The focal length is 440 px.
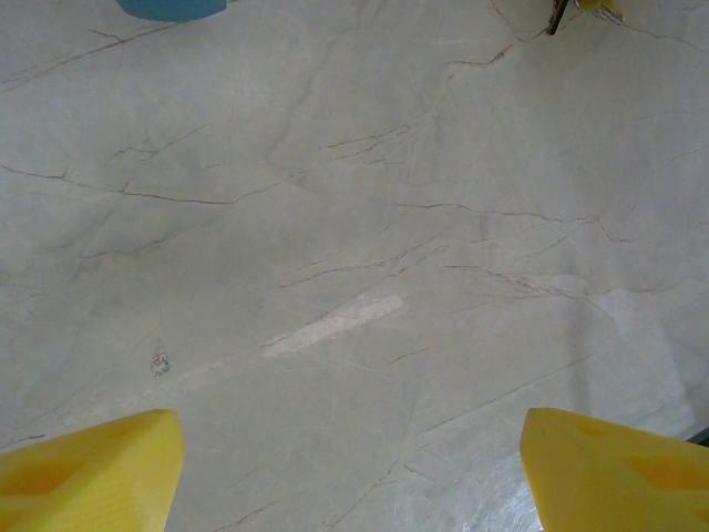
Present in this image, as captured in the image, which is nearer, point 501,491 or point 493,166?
point 493,166

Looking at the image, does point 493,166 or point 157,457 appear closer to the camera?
point 157,457

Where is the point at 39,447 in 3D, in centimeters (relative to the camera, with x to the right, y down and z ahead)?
(-5.3, 3.1, 7.3)

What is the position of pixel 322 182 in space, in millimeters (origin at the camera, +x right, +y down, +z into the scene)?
(-8, -28, 144)

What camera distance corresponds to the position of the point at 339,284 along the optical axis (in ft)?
0.51

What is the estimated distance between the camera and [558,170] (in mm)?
182

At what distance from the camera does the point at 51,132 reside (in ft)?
0.37

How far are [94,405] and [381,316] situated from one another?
0.322ft

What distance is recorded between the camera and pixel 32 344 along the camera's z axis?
0.12 metres

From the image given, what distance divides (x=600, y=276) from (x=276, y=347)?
15.7 centimetres

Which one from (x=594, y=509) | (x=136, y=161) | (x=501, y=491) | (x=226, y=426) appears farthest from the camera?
(x=501, y=491)

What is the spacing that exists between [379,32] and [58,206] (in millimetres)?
110

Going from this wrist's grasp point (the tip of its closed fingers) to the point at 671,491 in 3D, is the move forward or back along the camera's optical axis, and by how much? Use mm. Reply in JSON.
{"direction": "back", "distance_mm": 33}

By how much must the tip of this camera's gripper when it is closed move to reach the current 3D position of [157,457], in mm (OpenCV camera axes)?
(-37, 1, -10)

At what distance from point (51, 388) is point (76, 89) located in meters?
0.08

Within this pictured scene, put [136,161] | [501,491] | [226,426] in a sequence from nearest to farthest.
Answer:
[136,161], [226,426], [501,491]

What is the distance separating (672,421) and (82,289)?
31.4 cm

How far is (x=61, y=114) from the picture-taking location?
113 millimetres

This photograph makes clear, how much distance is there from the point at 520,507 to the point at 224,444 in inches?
6.27

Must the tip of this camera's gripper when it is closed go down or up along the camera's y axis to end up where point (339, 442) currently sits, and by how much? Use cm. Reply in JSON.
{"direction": "down", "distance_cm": 3.3}

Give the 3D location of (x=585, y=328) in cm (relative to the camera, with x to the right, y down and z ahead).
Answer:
(11.5, 3.0, 20.9)

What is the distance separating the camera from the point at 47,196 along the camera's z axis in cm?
11.5

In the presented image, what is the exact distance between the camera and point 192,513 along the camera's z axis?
151mm

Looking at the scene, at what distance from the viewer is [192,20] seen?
0.12m

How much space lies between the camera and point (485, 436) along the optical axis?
0.652 feet

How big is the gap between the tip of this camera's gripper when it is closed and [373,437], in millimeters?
88

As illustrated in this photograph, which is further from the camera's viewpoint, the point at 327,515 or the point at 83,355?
the point at 327,515
